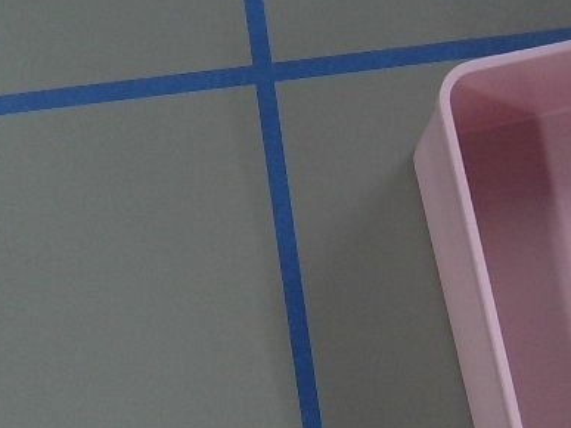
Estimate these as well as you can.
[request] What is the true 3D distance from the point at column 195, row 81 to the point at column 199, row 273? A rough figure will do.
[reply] A straight line from the point at column 195, row 81 to the point at column 199, row 273 would be 100 mm long.
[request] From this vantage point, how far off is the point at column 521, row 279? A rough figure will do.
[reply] In this image, the depth of the point at column 521, row 279 is roughly 354 mm.
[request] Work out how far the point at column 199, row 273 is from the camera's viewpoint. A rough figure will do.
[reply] The point at column 199, row 273 appears at a camera distance of 357 mm.
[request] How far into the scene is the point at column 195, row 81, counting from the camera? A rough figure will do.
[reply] In this image, the depth of the point at column 195, row 81 is roughly 367 mm.
